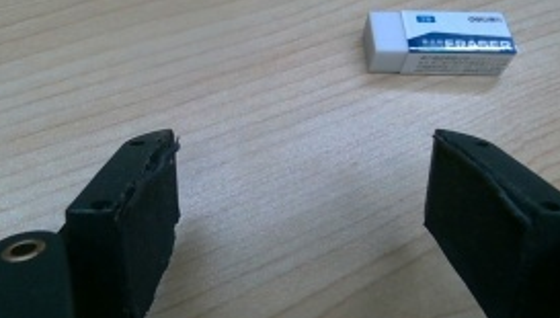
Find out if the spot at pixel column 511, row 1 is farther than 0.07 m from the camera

Yes.

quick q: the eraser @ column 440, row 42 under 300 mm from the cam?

Yes.

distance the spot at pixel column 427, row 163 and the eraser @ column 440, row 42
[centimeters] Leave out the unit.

3.8

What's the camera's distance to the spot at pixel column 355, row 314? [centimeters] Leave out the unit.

10.8

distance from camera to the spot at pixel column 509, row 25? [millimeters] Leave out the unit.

156

